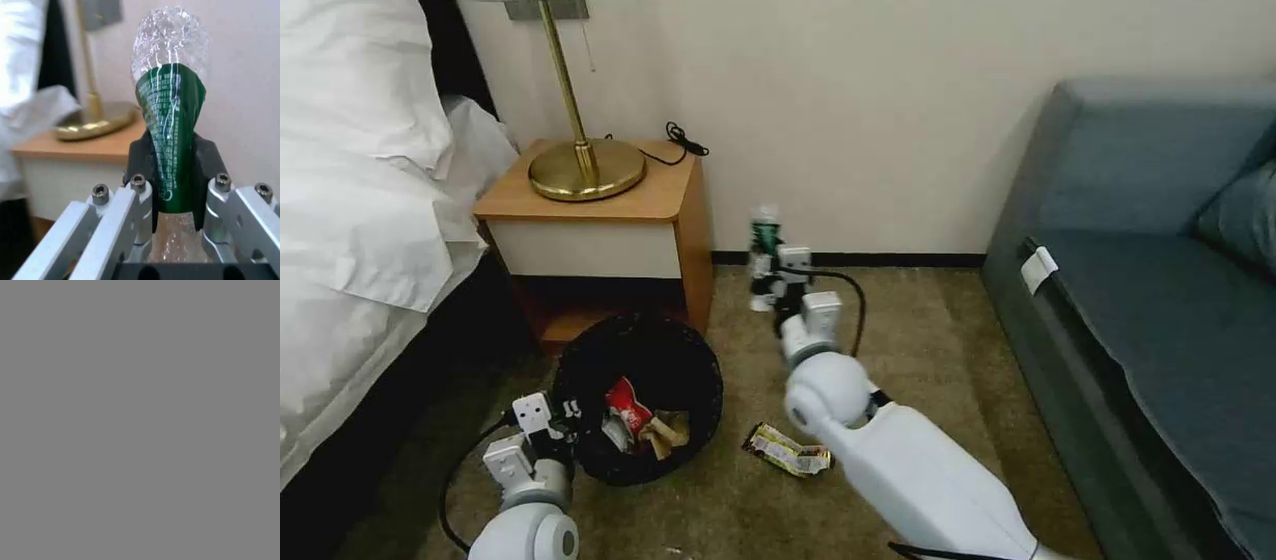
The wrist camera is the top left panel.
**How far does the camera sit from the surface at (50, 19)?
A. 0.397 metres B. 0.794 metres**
B

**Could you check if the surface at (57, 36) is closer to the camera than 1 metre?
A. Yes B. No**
A

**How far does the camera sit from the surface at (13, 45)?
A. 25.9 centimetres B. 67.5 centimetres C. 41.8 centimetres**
B

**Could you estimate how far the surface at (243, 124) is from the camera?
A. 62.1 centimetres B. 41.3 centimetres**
A

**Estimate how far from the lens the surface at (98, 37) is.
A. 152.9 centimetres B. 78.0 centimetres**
B

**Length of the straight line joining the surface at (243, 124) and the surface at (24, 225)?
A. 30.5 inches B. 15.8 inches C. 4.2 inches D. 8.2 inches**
A

